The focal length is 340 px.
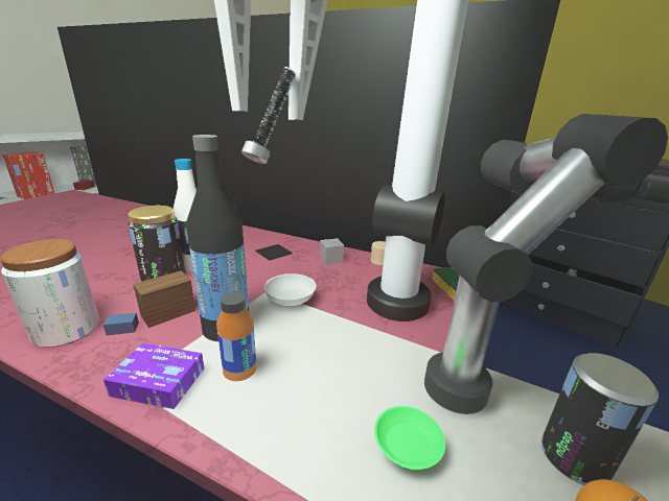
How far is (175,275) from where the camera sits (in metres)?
0.59

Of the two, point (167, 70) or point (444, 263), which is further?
point (167, 70)

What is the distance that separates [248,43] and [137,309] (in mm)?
566

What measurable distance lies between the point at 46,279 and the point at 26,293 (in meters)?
0.03

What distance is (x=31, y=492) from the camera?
3.198 feet

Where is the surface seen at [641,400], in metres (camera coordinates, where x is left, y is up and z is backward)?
(-0.269, -0.131, -0.300)

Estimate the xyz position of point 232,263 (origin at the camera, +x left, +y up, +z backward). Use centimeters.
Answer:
(14.5, -1.9, -48.9)

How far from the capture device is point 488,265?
0.34 metres

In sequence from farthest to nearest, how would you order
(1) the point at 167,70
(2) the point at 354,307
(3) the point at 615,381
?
(1) the point at 167,70 → (2) the point at 354,307 → (3) the point at 615,381

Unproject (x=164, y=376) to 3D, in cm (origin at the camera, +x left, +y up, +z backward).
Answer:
(21.1, -15.6, -42.6)

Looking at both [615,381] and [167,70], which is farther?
[167,70]

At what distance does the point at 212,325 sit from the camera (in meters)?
0.52

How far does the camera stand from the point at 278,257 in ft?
2.67

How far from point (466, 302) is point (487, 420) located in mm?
158

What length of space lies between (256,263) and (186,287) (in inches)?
8.64

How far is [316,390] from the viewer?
451 mm

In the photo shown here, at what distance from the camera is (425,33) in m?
0.47

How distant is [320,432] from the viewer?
1.295 feet

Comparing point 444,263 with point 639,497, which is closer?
point 639,497

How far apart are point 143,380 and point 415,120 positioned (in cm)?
50.3

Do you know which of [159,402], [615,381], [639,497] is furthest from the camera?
[159,402]

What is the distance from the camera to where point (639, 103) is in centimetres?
187.6

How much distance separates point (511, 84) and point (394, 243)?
435 millimetres
